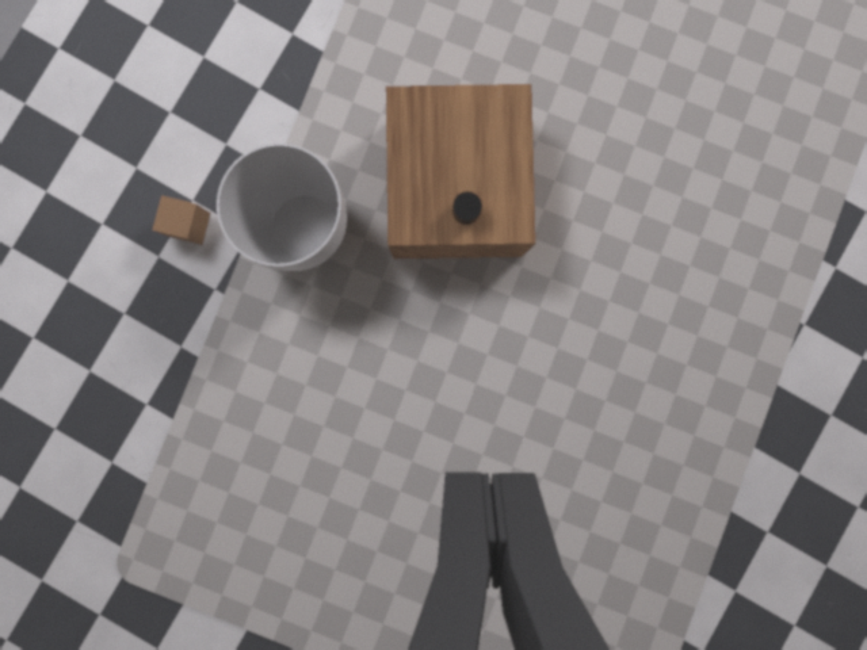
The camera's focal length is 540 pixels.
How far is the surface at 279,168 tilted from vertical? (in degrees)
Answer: 8
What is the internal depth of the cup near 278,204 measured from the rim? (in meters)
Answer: 0.06
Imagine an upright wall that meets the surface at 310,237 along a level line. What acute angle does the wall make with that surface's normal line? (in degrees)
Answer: 0
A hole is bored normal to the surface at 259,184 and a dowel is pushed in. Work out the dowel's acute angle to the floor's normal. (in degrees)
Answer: 79
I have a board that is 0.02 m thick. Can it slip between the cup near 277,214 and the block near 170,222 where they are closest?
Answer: yes
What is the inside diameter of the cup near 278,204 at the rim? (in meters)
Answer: 0.07
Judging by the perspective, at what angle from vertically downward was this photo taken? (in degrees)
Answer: 2
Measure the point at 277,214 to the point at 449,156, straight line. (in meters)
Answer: 0.13
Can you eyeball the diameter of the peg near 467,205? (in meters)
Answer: 0.02
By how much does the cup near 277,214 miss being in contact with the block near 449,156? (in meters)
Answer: 0.03
